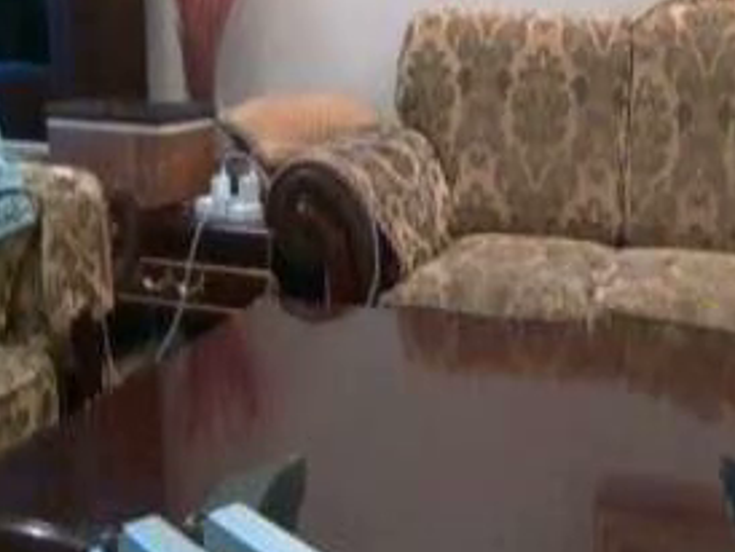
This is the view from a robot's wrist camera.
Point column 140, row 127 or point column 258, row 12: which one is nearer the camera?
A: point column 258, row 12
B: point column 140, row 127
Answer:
B
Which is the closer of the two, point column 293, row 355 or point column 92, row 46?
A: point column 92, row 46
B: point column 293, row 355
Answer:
B
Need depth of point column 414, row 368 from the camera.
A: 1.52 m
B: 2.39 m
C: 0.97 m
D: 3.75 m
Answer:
A
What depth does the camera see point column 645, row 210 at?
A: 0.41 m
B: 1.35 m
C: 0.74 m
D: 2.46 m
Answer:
D
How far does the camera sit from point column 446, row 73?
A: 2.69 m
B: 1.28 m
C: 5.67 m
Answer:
A
